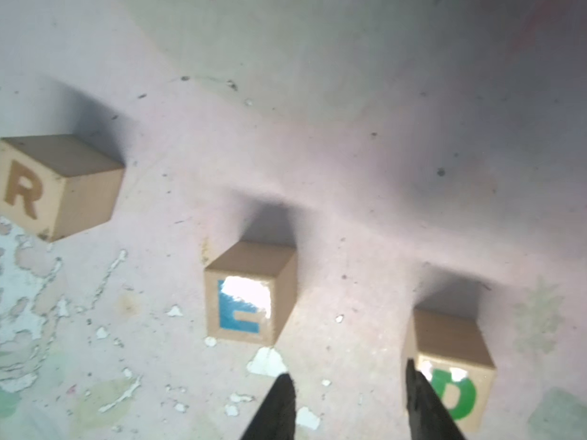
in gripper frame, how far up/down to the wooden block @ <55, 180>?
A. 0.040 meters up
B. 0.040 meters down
A
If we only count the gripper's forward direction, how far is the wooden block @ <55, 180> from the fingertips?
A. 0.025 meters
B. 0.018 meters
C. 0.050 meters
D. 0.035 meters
C
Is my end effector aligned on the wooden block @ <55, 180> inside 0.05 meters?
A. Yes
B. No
B
